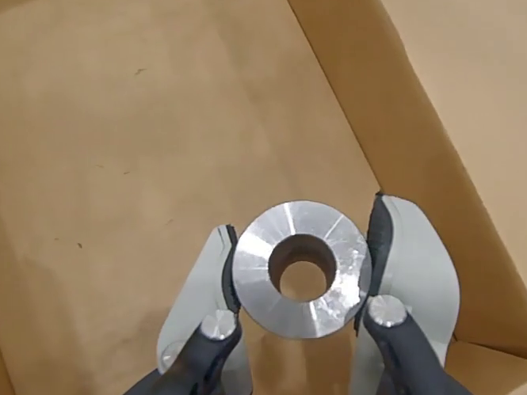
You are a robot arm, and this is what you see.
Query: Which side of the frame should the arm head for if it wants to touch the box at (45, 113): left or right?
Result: left
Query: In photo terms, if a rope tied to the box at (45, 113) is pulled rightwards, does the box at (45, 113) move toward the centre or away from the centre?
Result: toward the centre
